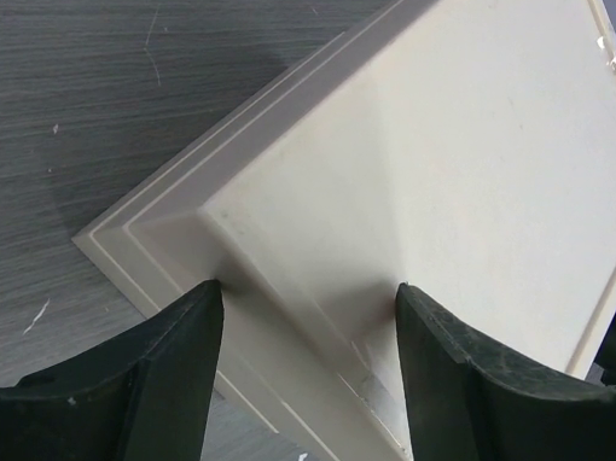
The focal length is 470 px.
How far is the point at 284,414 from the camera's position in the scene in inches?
9.00

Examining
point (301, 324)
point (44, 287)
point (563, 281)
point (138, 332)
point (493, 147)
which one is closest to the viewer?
point (138, 332)

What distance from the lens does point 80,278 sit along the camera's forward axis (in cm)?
31.5

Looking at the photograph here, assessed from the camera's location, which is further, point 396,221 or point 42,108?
point 42,108

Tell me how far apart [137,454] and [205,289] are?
6.0 cm

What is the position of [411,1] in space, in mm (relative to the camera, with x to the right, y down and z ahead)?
(42, -92, 191)

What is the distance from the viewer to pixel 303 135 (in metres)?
0.128

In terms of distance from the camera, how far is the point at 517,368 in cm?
8.1

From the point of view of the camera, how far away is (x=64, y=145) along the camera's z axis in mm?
314

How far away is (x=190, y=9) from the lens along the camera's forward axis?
364mm

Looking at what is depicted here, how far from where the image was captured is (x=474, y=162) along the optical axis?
0.169 metres

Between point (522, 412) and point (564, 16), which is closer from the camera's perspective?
point (522, 412)

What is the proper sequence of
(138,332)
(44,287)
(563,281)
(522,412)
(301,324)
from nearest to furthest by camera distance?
(522,412), (138,332), (301,324), (563,281), (44,287)

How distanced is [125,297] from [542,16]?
29.6 centimetres

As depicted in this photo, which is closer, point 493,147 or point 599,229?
point 493,147

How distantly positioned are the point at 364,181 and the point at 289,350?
57 millimetres

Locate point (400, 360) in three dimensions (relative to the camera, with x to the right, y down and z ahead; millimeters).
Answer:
(27, 37, 135)

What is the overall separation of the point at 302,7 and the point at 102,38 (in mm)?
178

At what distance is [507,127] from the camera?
181mm

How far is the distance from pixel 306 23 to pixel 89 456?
42.2 cm

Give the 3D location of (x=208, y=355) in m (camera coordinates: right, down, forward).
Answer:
(-0.027, 0.034, 0.129)

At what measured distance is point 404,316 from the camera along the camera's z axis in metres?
0.130

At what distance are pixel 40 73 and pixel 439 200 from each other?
10.99 inches
